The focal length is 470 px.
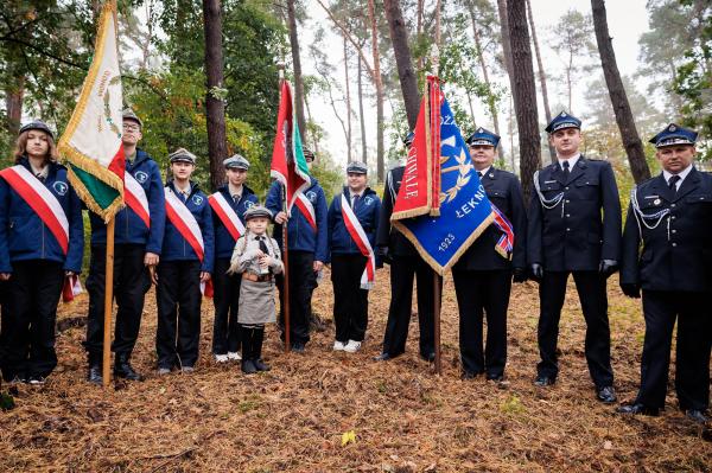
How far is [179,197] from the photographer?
4965 millimetres

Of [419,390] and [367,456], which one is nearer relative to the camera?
[367,456]

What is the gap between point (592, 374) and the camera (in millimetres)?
4156

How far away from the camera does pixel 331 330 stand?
6777 millimetres

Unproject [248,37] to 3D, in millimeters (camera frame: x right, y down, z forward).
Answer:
(-3159, -5865, 13781)

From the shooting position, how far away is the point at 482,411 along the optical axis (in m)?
3.65

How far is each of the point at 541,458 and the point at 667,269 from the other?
186 centimetres

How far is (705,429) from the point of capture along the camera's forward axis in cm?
339

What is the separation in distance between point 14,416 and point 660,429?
4.81 meters

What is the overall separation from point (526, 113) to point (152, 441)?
8.15 m

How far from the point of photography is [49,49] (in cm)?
695

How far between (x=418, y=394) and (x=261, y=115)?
12.1 m

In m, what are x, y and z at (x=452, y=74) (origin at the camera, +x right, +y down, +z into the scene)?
(2.61, -4.39, 12.64)

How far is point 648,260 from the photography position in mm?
3830

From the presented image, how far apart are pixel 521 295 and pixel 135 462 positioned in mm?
7204

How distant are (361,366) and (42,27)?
6.65 m

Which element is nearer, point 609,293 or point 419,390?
point 419,390

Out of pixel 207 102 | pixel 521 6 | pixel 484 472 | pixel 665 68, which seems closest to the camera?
pixel 484 472

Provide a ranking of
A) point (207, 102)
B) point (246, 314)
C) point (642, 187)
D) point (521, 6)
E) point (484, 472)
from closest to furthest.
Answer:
point (484, 472), point (642, 187), point (246, 314), point (207, 102), point (521, 6)

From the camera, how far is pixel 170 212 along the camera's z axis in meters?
4.83

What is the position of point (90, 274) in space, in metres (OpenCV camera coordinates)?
(-2.53, 0.36, 4.47)

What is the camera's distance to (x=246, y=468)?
286 centimetres
